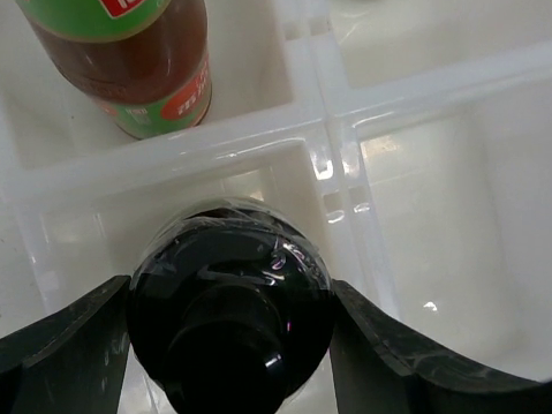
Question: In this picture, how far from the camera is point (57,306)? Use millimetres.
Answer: ~162 millimetres

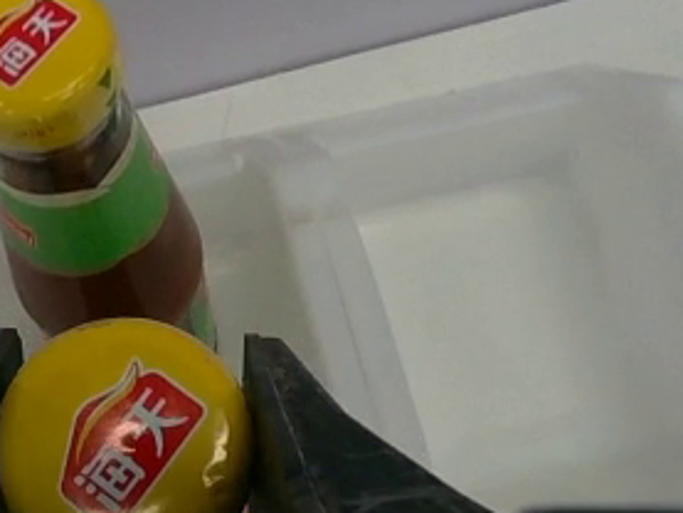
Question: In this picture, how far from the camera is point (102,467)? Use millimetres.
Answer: ~110 millimetres

